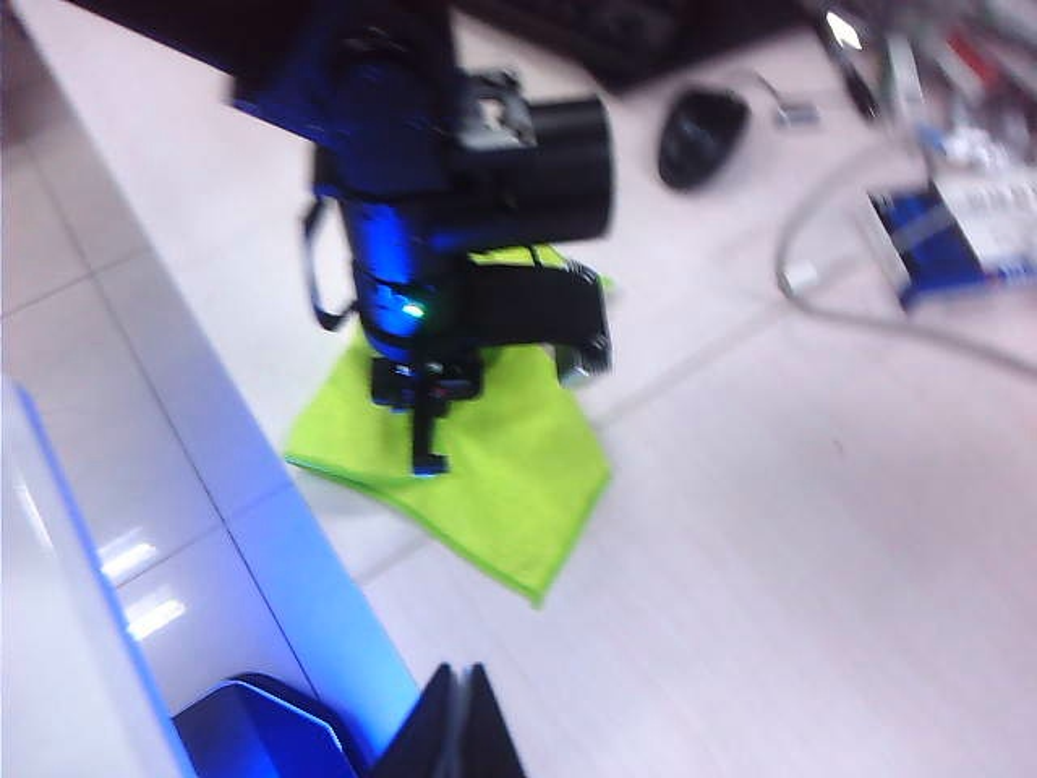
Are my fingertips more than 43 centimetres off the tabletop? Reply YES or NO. NO.
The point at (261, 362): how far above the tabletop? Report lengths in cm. 0.0
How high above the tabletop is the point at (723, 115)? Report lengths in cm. 3.3
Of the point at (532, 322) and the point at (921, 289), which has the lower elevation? point at (921, 289)
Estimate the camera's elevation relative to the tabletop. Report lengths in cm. 42.8
